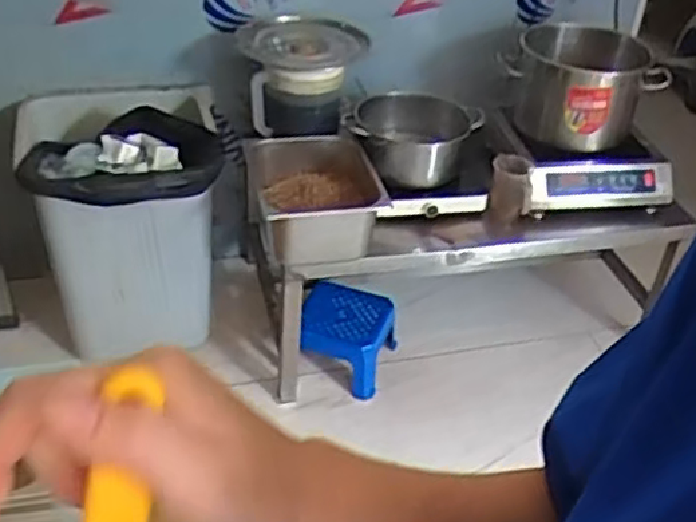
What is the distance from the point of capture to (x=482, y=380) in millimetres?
1958

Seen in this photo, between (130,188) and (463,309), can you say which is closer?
(130,188)

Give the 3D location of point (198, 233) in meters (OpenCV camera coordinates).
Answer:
(-0.327, -0.060, 1.792)

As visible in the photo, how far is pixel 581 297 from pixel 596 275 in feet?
0.274

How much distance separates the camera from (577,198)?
6.014ft

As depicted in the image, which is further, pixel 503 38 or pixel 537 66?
pixel 503 38

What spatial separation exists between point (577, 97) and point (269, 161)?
28.11 inches

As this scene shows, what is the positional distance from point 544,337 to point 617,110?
59.2 cm

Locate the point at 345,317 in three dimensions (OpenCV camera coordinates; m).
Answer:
(-0.004, 0.133, 1.895)

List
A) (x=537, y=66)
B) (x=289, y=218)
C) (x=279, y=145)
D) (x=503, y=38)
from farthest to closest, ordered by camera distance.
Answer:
(x=503, y=38)
(x=537, y=66)
(x=279, y=145)
(x=289, y=218)

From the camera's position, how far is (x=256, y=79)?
1.770 meters

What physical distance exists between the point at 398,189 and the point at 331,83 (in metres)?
0.299

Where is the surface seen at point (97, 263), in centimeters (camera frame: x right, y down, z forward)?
(-52.0, 0.4, 169.9)

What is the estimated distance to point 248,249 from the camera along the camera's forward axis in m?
2.241

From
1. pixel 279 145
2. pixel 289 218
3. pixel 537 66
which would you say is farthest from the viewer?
pixel 537 66

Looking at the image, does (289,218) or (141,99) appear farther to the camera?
(141,99)

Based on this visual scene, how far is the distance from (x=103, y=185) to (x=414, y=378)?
2.709 ft

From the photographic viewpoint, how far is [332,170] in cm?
179.5

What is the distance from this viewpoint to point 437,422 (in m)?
1.857

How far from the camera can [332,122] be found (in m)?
1.901

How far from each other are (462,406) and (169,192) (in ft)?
2.732

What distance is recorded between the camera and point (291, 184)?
1.788 metres

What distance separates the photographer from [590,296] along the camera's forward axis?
2165mm
